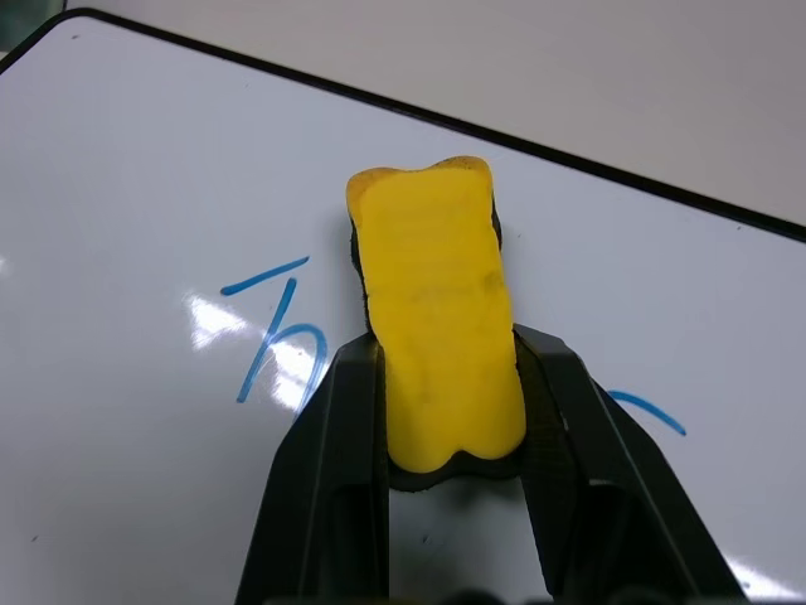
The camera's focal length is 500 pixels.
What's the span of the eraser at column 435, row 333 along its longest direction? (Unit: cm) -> 6.4 centimeters.
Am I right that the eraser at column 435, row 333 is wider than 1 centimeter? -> Yes.
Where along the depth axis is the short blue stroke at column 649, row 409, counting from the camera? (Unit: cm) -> 10.6 centimeters.
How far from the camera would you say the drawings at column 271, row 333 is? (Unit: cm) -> 12.2 centimeters.
